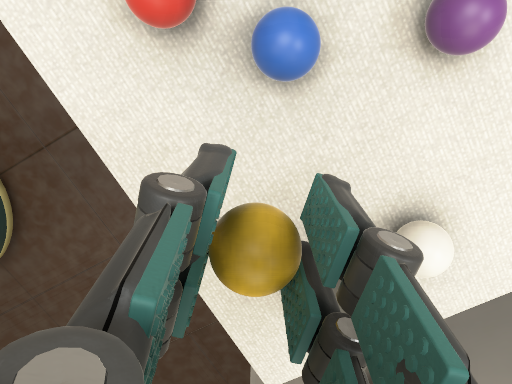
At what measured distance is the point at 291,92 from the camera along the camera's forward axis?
0.199 m

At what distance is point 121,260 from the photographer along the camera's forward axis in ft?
0.205

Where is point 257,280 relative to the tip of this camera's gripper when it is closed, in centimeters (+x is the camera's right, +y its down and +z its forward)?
(-0.1, 1.2, -1.2)

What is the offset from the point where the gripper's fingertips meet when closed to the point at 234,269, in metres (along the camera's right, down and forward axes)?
(-0.008, 0.008, -0.012)

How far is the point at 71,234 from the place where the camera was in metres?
1.174

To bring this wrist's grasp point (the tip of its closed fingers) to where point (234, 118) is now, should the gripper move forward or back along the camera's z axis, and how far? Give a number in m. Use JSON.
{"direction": "forward", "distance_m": 0.076}

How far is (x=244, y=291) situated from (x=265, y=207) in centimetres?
2.9

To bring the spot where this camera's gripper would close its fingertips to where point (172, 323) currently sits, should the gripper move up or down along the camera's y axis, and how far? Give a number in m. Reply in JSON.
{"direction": "down", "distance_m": 0.019}

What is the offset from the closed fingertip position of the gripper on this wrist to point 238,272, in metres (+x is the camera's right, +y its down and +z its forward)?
(-0.007, 0.009, -0.012)

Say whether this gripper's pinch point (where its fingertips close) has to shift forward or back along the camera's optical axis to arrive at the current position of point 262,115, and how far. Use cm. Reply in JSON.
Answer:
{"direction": "forward", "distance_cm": 7.5}

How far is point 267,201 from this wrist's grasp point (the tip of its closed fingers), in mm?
95

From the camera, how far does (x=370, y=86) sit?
19.8cm

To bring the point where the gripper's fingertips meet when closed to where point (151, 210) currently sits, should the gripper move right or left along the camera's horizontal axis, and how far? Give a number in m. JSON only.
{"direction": "left", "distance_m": 0.025}

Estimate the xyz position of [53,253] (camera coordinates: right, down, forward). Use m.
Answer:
(-0.678, 0.206, 1.199)

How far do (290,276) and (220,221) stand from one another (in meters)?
0.031

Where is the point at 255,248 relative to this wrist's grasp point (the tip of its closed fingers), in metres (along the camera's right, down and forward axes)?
(-0.001, 0.001, -0.014)

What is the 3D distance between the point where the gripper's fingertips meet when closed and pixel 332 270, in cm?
3.5

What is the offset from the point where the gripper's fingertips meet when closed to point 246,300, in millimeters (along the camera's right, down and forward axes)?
(-8, 58, 120)

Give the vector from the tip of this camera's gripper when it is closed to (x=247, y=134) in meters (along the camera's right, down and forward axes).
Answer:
(-0.006, -0.050, 0.079)

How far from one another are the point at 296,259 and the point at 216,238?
0.028 m
